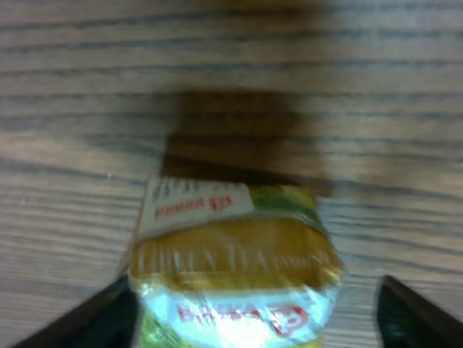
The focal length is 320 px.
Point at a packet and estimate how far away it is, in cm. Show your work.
Location: (236, 266)
Opposite edges: (130, 266), (342, 266)
Size in the image = 342 − 130 = 212 px
Actual size ≈ 5.2 cm
Depth = focal length × actual size ÷ size in the image = 320 × 5.2 ÷ 212 = 7.8 cm
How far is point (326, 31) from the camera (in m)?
0.087
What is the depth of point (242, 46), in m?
0.090
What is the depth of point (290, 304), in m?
0.076
